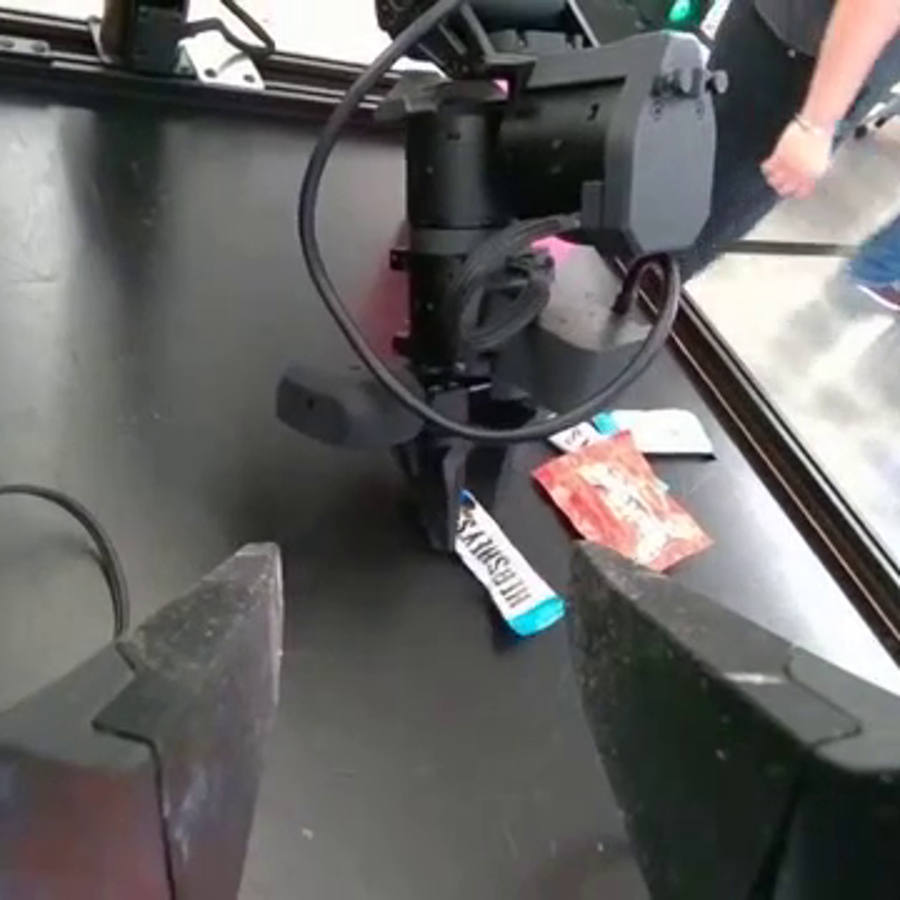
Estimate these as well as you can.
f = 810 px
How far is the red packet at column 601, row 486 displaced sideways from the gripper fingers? right 13.2 cm
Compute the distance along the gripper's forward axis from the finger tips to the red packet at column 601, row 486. 33.6 cm
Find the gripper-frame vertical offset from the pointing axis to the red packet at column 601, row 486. down 13.2 cm
